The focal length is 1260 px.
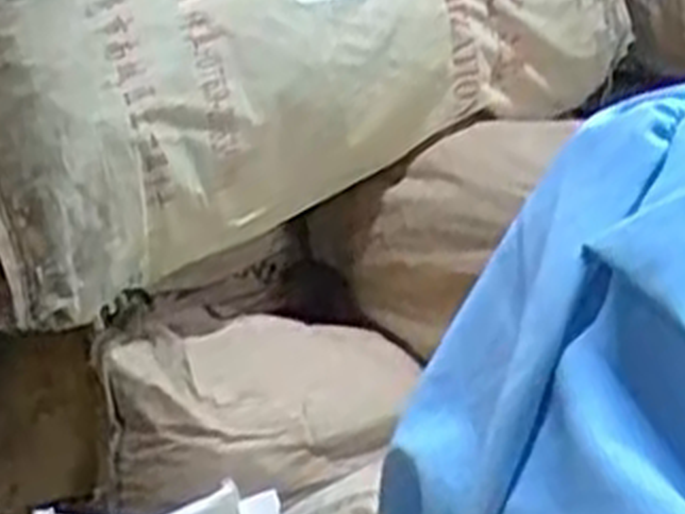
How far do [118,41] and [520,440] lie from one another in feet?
2.818

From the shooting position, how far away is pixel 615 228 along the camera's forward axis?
256 mm

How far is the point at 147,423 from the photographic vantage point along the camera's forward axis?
108.6 centimetres

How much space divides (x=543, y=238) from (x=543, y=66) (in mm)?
1082

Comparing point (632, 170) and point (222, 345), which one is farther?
point (222, 345)

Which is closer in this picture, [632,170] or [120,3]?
[632,170]

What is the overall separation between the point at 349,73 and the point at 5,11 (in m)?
0.321

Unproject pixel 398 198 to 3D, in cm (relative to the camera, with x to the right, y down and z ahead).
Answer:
(5.6, -5.8, 125.1)

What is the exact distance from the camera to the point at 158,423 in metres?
1.085

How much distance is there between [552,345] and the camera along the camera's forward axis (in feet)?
0.829

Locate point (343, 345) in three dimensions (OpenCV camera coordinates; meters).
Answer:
(0.001, 0.089, 1.278)

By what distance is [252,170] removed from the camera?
3.716 feet

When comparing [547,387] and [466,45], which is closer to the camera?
[547,387]

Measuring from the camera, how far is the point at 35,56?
1025 millimetres

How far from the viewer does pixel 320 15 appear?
1.153 m

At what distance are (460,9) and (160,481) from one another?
54.0cm

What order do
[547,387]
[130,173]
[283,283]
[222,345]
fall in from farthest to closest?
[283,283], [222,345], [130,173], [547,387]

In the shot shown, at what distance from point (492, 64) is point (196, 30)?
0.340 meters

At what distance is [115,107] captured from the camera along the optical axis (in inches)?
41.23

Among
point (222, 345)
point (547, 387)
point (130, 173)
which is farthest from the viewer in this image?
point (222, 345)

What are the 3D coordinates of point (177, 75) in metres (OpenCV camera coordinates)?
(-0.141, -0.156, 1.065)

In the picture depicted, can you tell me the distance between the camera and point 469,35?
1246 mm

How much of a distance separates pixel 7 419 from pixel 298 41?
1.672ft
